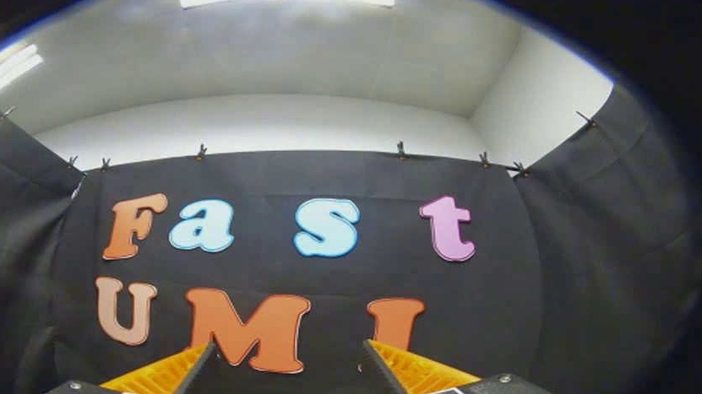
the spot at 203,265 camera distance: 78.2 cm
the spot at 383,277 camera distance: 85.5 cm
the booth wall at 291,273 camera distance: 81.1 cm
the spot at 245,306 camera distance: 72.1 cm
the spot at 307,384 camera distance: 61.6 cm
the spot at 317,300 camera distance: 77.3 cm
